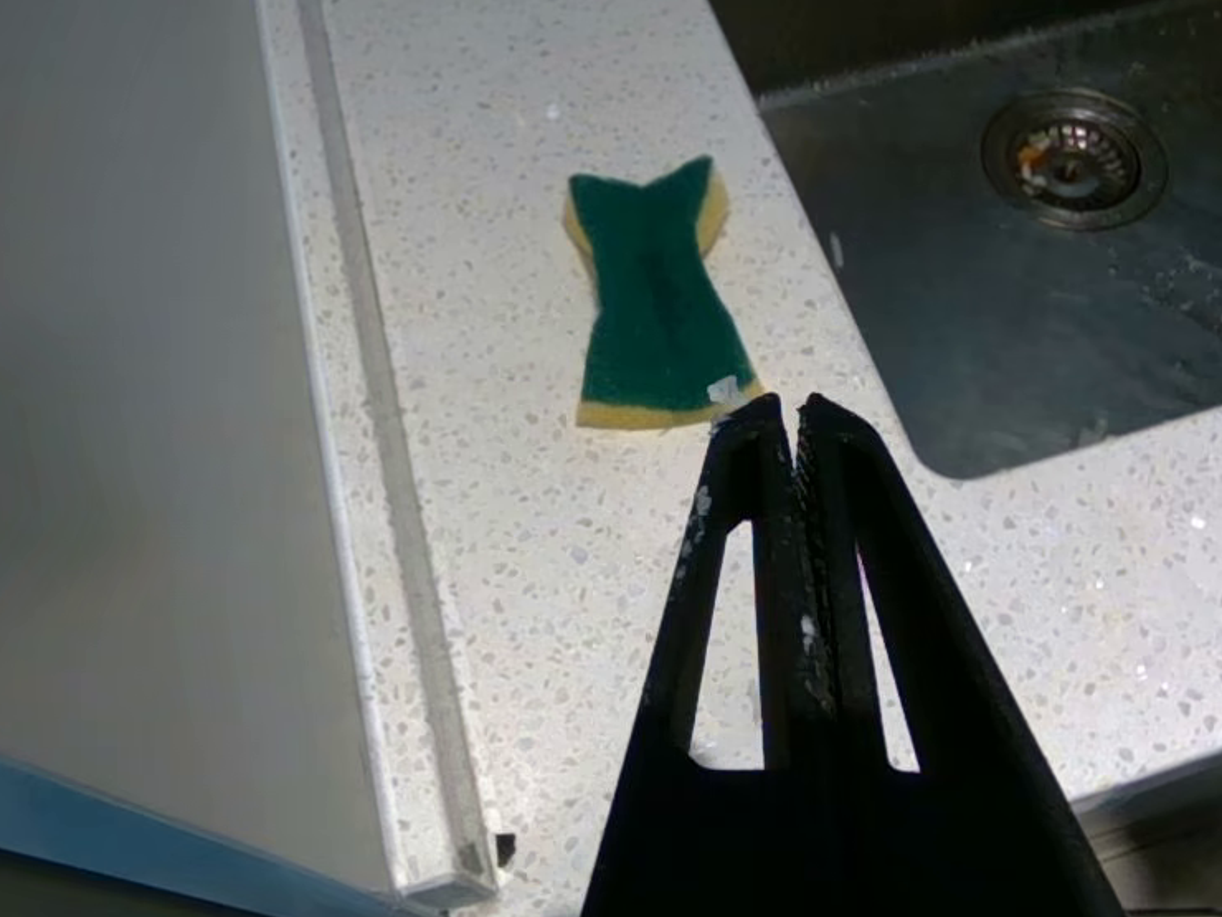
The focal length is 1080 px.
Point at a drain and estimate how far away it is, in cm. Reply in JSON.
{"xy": [1075, 162], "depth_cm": 66.8}
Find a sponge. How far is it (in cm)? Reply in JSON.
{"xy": [666, 374], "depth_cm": 35.6}
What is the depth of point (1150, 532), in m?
0.332
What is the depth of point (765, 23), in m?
0.631
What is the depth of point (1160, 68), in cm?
70.1
